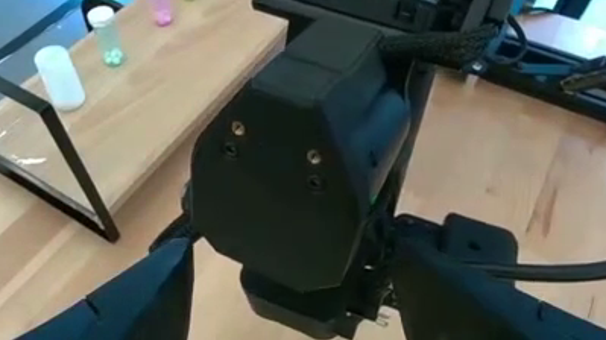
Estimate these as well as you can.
What is the up/down distance the TCP must travel in the tool frame to align with the white bottle @ (52, 58) in m?
0.008m up

Tell me the distance between the camera and the white bottle @ (52, 58). Measure in m.
~0.471m

to reach the white bottle @ (52, 58) do the jaws go right? Reply YES or NO.
NO

